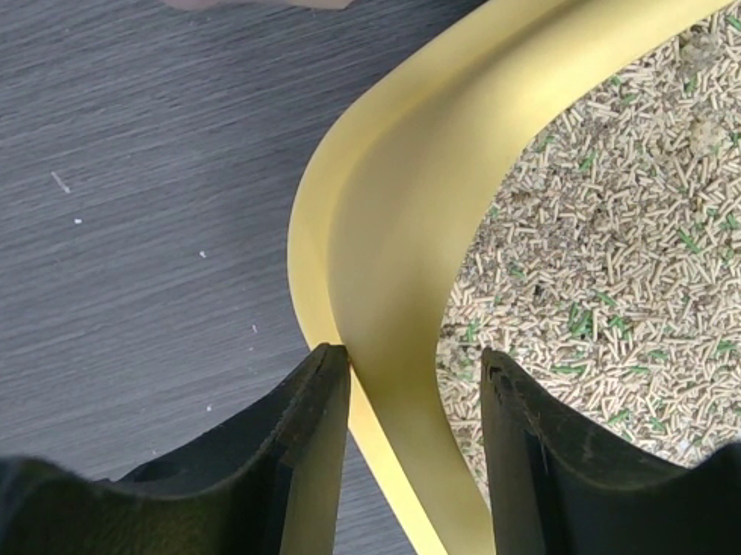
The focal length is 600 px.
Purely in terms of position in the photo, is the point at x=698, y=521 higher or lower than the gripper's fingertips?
Lower.
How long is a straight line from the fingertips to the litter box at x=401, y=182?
~1.8 in.
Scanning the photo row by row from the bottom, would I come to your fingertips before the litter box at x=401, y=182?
Yes.
